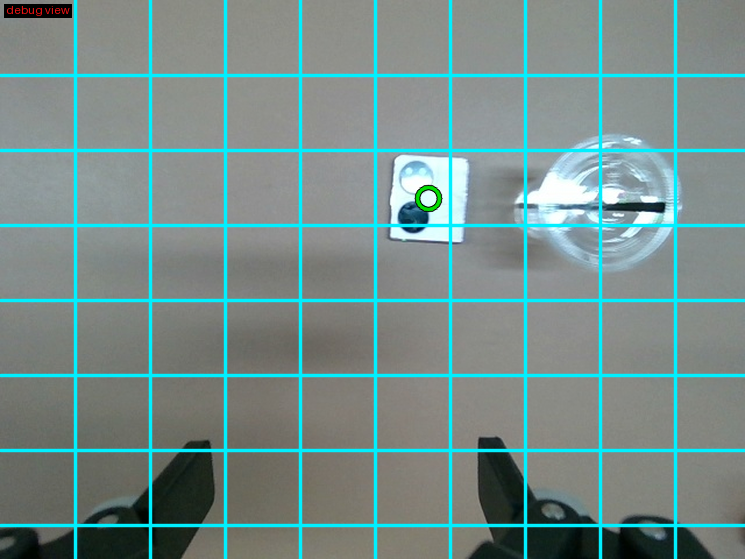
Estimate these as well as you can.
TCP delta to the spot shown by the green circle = Right 2.7 in, then up 4.3 in, then forward 12.4 in
